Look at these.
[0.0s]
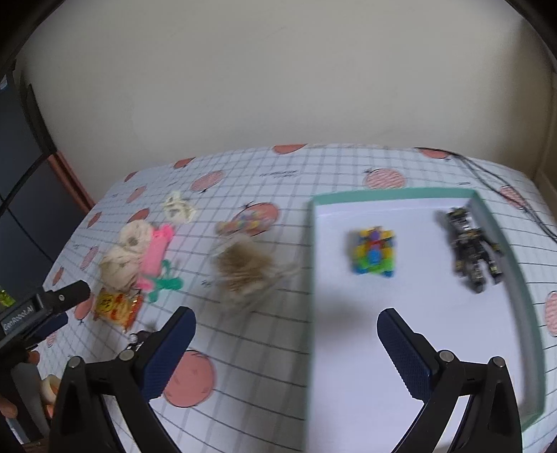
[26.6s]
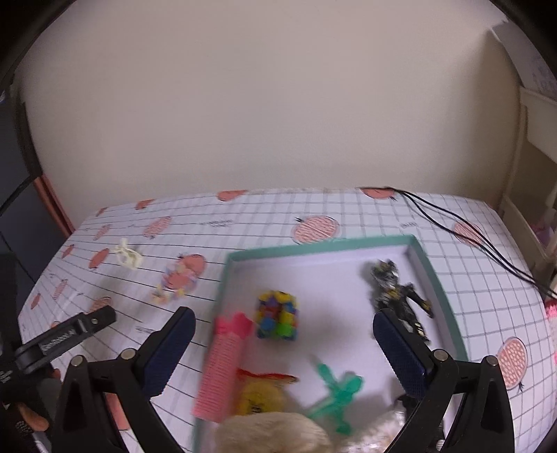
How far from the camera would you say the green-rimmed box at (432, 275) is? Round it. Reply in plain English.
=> I'd estimate 0.19 m.
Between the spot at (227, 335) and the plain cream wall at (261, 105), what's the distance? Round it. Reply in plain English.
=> approx 0.39 m
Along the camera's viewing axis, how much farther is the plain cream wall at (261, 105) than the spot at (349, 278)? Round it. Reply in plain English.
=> Close to 0.12 m.
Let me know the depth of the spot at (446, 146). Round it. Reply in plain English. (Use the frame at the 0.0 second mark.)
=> 0.34 m from the camera.
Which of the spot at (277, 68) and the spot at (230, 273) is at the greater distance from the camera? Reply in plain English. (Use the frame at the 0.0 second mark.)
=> The spot at (277, 68) sits farther back.
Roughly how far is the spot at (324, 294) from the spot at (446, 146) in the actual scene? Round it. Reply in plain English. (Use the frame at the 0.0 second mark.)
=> It comes to 0.42 m.
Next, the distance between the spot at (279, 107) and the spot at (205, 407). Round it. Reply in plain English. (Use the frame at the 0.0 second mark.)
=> Best guess: 0.51 m.
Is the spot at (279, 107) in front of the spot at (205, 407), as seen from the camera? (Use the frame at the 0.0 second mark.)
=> No
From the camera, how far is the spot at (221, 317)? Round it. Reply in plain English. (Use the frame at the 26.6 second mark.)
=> It's about 0.19 m away.
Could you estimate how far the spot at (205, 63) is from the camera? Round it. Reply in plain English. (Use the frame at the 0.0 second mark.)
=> Close to 0.39 m.
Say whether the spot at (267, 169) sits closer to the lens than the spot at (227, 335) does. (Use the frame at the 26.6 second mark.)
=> No
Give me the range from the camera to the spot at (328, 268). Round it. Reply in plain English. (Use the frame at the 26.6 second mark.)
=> Roughly 0.25 m from the viewpoint.
